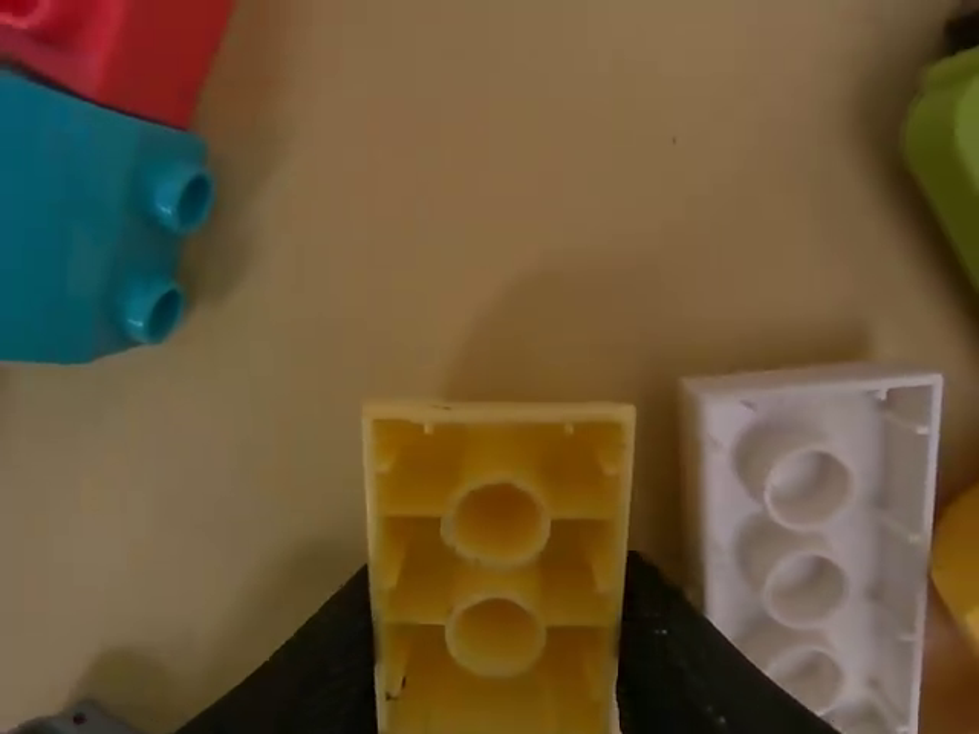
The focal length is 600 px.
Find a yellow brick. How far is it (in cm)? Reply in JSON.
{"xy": [496, 572], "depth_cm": 7.8}
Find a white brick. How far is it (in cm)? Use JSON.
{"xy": [813, 551], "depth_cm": 8.4}
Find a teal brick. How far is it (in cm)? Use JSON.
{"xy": [91, 222], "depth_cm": 7.1}
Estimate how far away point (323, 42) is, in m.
0.083
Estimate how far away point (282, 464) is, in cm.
9.8
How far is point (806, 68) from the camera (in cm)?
8.2
